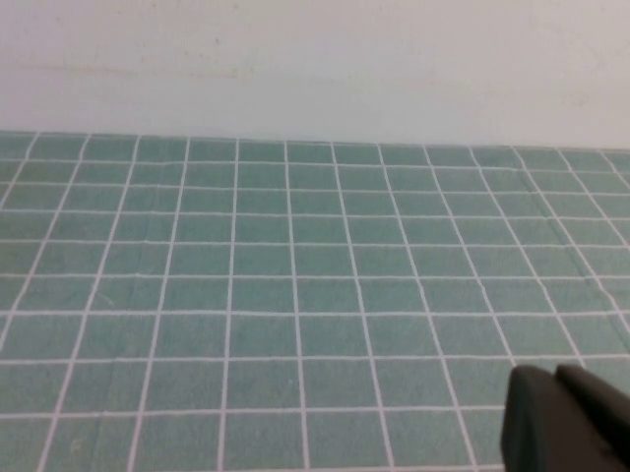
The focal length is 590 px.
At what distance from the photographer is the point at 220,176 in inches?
20.36

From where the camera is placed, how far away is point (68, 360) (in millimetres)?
360

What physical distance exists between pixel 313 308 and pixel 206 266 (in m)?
0.09

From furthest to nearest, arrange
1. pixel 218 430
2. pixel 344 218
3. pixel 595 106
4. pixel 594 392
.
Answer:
1. pixel 595 106
2. pixel 344 218
3. pixel 218 430
4. pixel 594 392

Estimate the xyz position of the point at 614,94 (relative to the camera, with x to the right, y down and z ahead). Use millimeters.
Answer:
(291, -141, 567)

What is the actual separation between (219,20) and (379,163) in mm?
188

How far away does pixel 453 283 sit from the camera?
0.44 m

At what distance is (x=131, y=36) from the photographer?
0.51 m

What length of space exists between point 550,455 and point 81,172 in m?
0.49

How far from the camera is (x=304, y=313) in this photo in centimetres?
40.3

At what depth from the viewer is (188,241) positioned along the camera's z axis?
449mm

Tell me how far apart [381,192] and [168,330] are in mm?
229

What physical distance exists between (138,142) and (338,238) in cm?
21.6

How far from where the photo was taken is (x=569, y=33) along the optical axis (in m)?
0.53

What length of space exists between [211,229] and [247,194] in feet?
0.18

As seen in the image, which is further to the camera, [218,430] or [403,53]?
[403,53]

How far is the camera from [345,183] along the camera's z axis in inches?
20.64

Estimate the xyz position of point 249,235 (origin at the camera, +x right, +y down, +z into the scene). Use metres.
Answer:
(-0.045, -0.006, 0.460)

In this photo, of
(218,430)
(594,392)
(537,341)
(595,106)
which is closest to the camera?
(594,392)

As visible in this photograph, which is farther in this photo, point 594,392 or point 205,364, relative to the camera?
point 205,364

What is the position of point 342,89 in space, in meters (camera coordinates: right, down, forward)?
(0.032, -0.141, 0.544)

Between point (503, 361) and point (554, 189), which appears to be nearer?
point (503, 361)

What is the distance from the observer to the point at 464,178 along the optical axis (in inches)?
21.52
